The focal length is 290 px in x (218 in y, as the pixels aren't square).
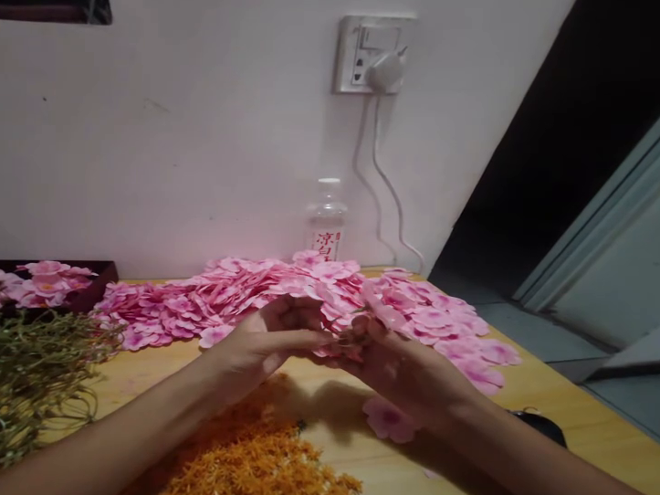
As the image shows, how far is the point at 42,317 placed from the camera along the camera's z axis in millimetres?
263

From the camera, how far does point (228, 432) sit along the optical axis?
208 mm

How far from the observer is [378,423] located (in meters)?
0.252

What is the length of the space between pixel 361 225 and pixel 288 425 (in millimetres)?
429

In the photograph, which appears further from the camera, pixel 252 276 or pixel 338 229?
pixel 338 229

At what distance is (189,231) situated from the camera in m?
0.475

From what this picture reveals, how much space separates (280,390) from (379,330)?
0.150 metres

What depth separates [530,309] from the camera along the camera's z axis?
157.0cm

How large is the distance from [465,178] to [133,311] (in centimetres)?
58.1

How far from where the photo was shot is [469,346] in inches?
14.40

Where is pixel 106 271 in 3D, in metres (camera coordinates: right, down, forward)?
(-0.365, 0.048, 0.408)

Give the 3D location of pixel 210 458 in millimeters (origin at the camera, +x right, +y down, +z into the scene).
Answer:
(-90, 216, 180)

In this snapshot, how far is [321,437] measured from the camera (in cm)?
23.0

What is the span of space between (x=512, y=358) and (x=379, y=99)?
449 millimetres

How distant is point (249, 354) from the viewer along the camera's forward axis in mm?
181

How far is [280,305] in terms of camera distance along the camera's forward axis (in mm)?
238

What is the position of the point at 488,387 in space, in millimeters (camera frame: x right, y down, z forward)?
(163, 195, 316)

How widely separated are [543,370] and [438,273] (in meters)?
1.373

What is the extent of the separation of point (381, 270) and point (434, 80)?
1.209 ft
